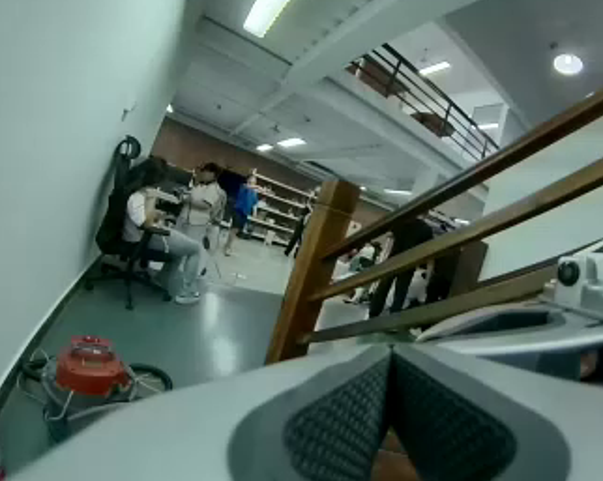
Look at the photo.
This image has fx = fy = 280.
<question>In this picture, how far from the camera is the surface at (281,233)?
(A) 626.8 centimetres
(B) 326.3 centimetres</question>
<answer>A</answer>
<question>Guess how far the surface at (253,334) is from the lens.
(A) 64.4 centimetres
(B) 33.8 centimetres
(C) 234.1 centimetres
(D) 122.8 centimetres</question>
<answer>C</answer>
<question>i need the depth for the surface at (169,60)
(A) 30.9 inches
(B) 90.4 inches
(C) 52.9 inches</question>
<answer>B</answer>
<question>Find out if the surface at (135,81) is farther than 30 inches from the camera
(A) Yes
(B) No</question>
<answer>A</answer>
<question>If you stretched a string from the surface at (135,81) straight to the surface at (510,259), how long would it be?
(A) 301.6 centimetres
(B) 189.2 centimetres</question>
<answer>A</answer>
